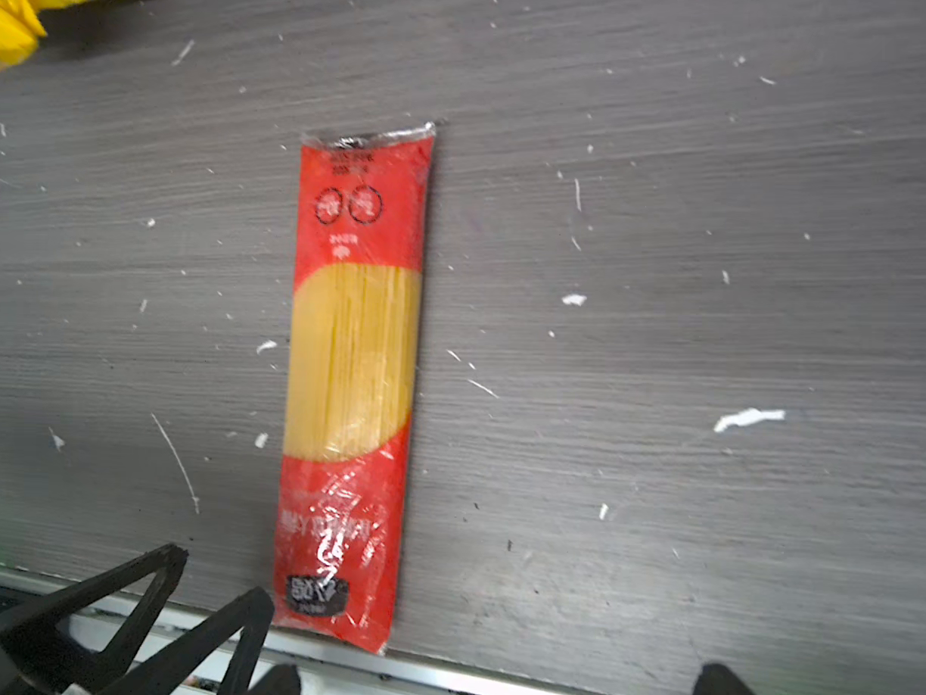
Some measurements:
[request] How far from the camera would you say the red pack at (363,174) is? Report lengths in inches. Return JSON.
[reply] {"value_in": 12.0}
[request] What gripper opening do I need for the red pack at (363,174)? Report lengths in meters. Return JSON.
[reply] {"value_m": 0.078}
